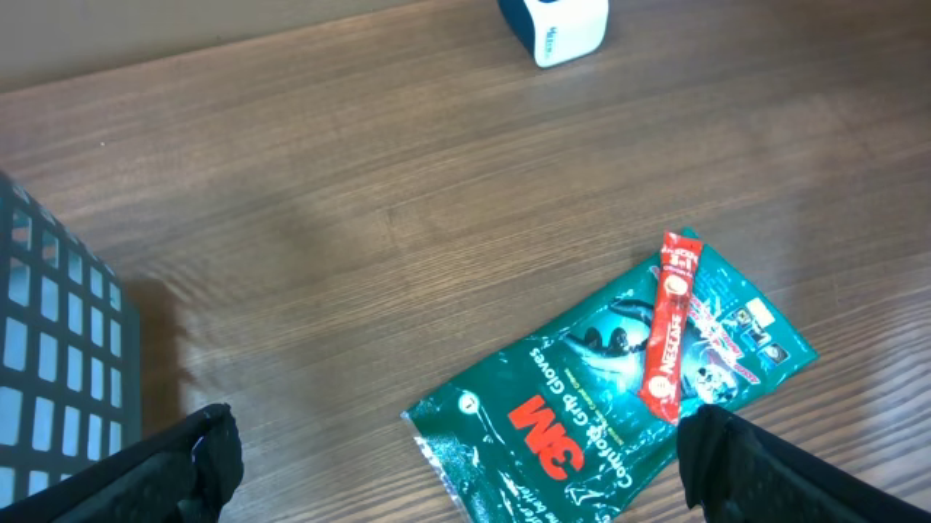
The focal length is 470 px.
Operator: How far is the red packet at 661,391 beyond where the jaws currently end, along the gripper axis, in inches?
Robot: about 7.7 inches
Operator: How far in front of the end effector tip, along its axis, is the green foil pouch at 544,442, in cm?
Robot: about 16.9 centimeters
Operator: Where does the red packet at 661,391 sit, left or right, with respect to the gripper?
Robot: right
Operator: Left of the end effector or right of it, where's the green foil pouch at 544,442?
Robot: right
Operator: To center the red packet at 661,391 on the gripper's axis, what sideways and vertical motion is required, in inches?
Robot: right: 5.6 inches, down: 6.4 inches
